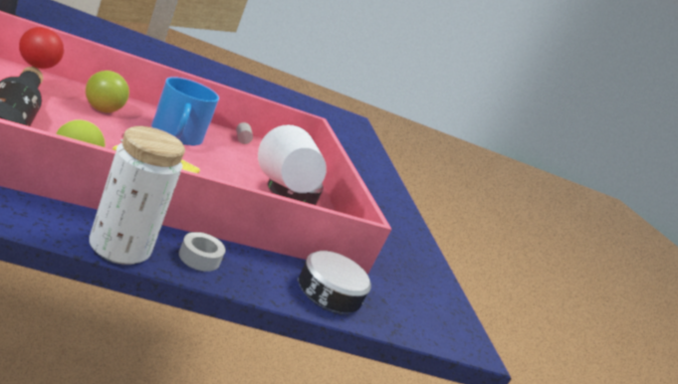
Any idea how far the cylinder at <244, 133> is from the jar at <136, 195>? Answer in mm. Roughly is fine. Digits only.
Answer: 478
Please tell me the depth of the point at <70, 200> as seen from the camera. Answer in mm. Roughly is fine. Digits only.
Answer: 676
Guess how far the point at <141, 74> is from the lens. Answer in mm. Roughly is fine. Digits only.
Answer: 1012
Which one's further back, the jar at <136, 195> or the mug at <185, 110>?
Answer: mug
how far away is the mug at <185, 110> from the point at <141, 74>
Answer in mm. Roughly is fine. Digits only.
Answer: 181
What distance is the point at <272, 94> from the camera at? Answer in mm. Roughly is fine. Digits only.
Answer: 1433
